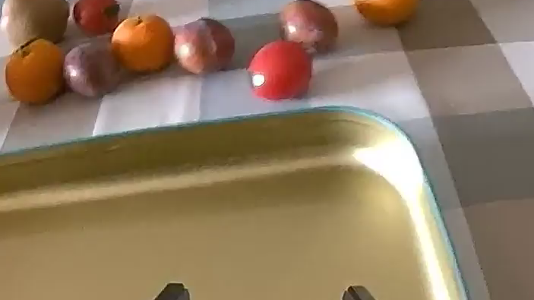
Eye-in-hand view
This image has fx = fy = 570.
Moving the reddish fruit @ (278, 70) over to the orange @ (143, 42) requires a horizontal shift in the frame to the left.
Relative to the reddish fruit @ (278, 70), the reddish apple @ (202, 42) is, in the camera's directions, 4 centimeters to the left, 2 centimeters up and 2 centimeters forward.
